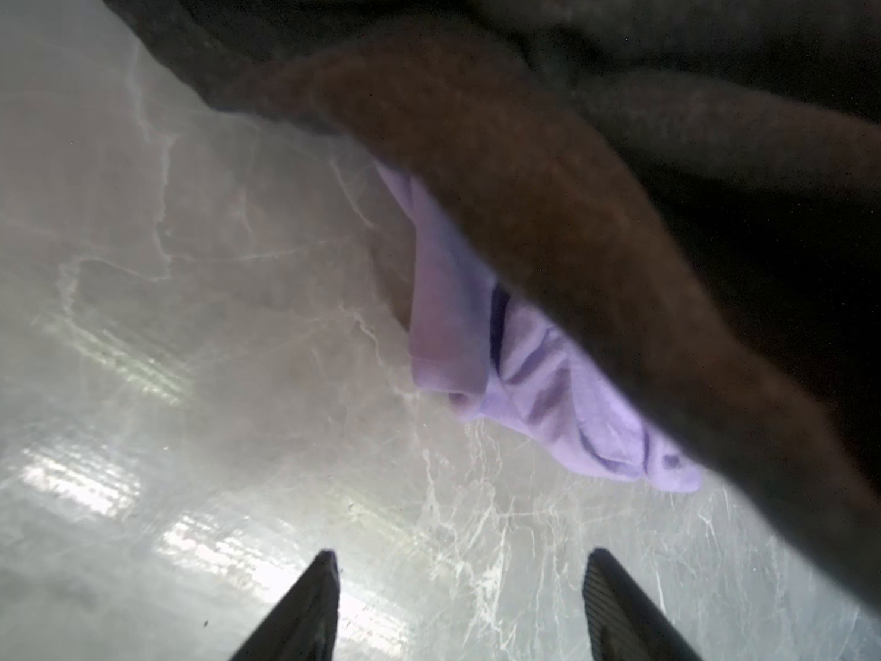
Along the tool axis, the cloth near (489, 350) sits beyond the tool tip by 4.5 centimeters.
In the wrist camera view, aligning the jaws with the cloth near (489, 350) takes a move of 0.8 centimeters right and 3.3 centimeters up.
